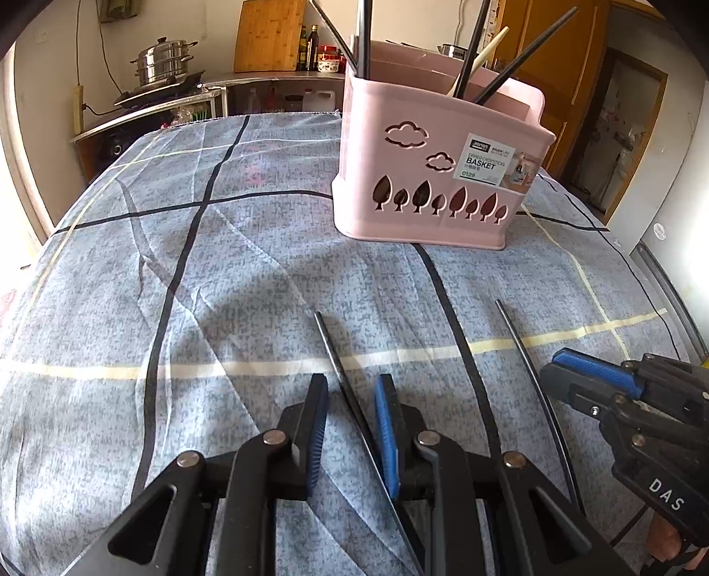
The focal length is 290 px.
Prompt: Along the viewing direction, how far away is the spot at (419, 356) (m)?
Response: 0.14

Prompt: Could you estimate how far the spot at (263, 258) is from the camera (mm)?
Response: 168

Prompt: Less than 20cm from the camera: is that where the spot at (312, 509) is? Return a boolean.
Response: True

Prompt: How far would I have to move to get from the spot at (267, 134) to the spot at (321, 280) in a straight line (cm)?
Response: 28

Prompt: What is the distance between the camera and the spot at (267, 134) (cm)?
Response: 33

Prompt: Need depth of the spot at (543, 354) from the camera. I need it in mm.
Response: 148

